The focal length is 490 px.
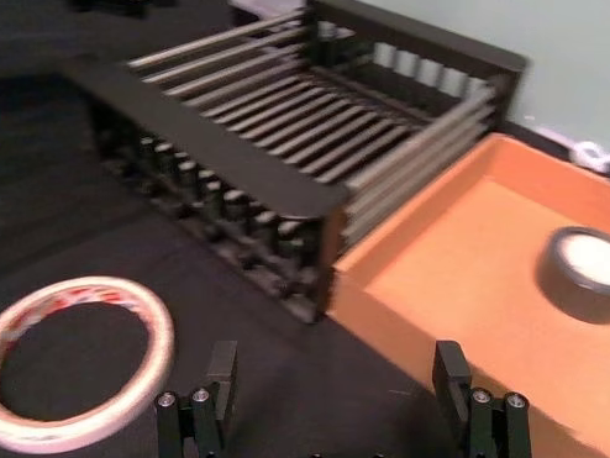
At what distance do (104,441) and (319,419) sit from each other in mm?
97

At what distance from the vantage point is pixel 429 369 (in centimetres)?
24.2

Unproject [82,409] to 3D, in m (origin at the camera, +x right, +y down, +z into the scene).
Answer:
(-0.103, 0.083, 0.230)

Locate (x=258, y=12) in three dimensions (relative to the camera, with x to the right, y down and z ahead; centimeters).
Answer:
(-5.2, -24.2, 53.5)

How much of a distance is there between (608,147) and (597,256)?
17.7cm

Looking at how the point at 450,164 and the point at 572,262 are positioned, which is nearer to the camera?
the point at 572,262

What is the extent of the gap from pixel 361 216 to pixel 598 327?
0.158m

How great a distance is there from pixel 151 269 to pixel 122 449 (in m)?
0.108

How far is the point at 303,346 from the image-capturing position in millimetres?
263

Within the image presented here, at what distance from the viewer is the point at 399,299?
292 millimetres

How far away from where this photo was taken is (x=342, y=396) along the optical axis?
0.243 metres

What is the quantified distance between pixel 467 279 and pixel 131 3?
29.8 cm

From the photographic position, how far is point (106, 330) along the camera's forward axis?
263 mm

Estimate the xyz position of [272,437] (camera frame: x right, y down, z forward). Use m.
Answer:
(-0.015, 0.095, 0.226)

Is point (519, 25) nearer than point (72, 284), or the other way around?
point (72, 284)

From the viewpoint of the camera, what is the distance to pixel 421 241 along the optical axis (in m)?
0.331

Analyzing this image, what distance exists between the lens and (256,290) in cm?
29.0

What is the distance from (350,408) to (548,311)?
0.463ft

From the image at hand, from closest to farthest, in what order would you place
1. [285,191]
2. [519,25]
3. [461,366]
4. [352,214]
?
[461,366] < [285,191] < [352,214] < [519,25]

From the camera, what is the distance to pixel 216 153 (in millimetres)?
242

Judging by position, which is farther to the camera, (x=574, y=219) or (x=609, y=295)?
(x=574, y=219)

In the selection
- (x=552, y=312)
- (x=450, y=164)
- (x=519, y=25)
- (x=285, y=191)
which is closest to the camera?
(x=285, y=191)

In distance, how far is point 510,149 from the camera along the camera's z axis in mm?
371
